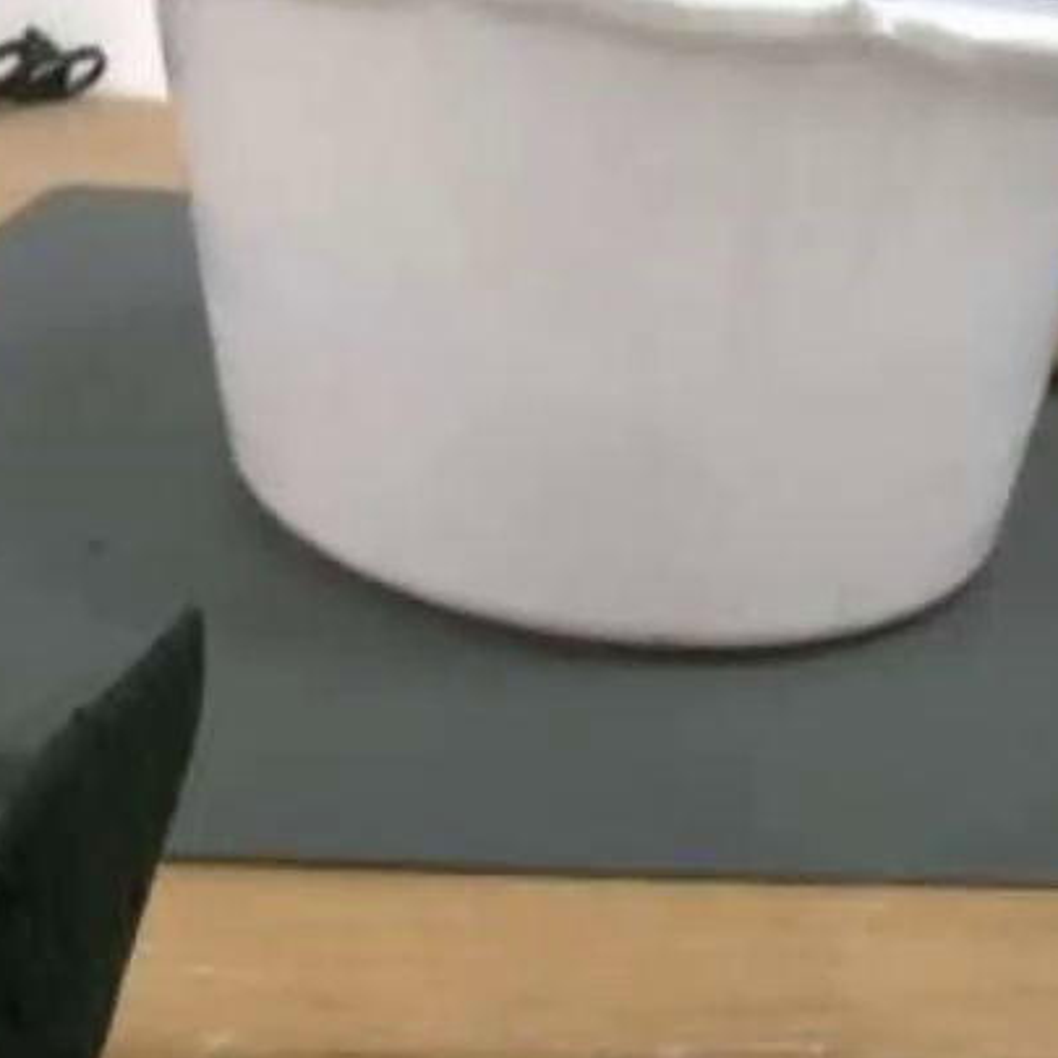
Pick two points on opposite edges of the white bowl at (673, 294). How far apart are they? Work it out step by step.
Physical size ≈ 18.4 cm
Endpoints: (196, 227), (1052, 349)
Size in the image = √((1052 - 196)² + (349 - 227)²) = 865 px
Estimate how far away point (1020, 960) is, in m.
0.21
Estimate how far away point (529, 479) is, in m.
0.25
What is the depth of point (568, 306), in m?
0.23
